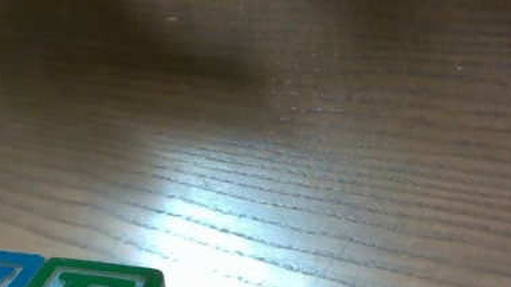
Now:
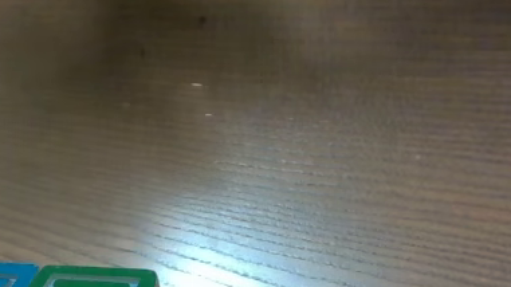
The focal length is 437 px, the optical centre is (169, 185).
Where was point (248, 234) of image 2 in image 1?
[228, 178]
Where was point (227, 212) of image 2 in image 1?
[200, 151]
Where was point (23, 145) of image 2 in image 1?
out of view
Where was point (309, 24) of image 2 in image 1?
out of view
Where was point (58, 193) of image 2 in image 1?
out of view
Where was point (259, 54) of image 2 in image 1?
out of view
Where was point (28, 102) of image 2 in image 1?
out of view
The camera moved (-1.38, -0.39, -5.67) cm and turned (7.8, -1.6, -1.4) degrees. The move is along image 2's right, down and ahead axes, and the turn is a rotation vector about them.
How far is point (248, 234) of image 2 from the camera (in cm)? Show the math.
Match in image 1: (228, 178)
Lens distortion: small
Corrected for the turn = (228, 178) rotated by (-7.8, 1.6, 1.4) degrees = (240, 239)
Shift in x = 240 - 248 = -8 px, too small to triangulate
Depth ~ 24.0 cm
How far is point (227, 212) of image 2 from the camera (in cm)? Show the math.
Match in image 1: (200, 151)
Lens distortion: small
Corrected for the turn = (200, 151) rotated by (-7.8, 1.6, 1.4) degrees = (212, 211)
Shift in x = 212 - 227 = -15 px
Pixels from centre = 212 - 169 = 43 px
Depth = (focal length * move right - pixels from centre * move ahead) / shift = (437 * (-1.38) - 43 * (-5.67)) / (-15) = (-603.06 - (-243.81)) / (-15) = -359.25 / (-15) = 23.9 cm
